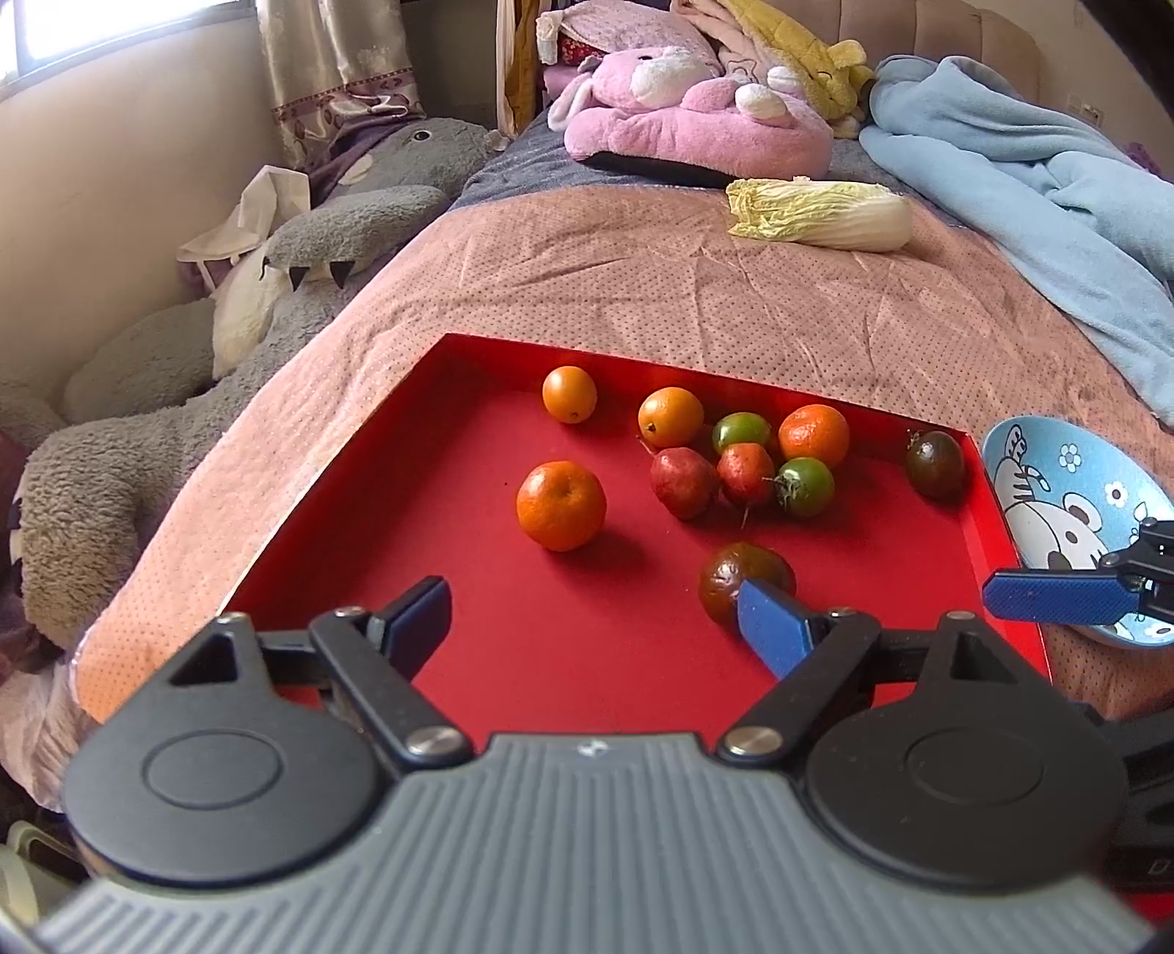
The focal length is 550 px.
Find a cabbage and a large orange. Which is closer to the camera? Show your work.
Cabbage: at (818, 213), depth ≈ 49.5 cm
Large orange: at (561, 505), depth ≈ 22.7 cm
Depths: 22.7 < 49.5
Answer: large orange
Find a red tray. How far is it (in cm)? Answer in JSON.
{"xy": [411, 441], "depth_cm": 29.0}
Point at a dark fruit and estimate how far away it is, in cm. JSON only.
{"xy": [729, 570], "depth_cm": 20.3}
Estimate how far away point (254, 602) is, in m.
0.184
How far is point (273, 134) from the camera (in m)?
1.126
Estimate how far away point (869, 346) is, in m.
0.397
